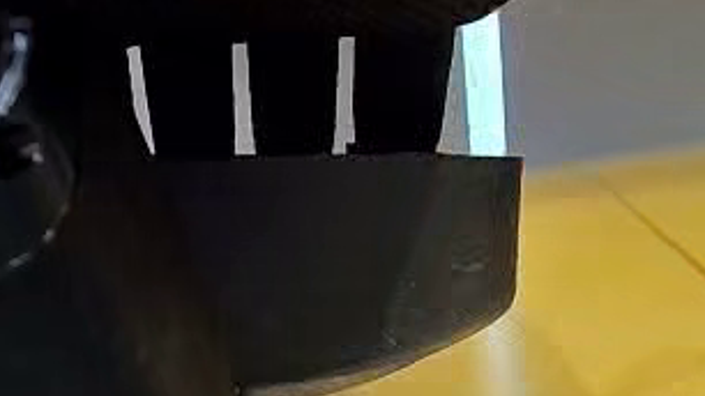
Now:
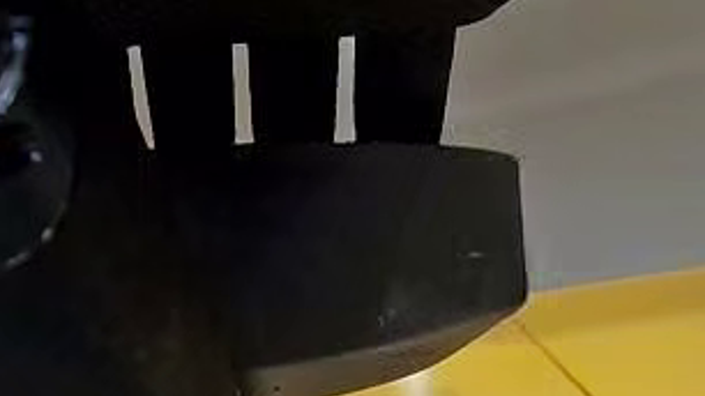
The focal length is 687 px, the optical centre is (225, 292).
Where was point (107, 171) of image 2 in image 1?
on the gripper
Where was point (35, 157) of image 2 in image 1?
on the gripper
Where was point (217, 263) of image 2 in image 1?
on the gripper
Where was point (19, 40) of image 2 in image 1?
on the gripper
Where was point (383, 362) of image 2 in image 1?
on the gripper
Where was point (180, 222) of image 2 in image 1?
on the gripper
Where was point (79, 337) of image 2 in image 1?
on the gripper
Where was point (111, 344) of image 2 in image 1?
on the gripper
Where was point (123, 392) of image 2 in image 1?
on the gripper
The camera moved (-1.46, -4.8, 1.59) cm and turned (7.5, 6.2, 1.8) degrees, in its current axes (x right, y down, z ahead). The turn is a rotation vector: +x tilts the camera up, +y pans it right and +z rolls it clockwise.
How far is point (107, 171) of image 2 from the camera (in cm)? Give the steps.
In image 1: it moves with the camera, so can't triangulate
Depth by eye ≈ 6.5 cm
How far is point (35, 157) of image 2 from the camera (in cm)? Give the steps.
In image 1: it moves with the camera, so can't triangulate
Depth by eye ≈ 6.0 cm
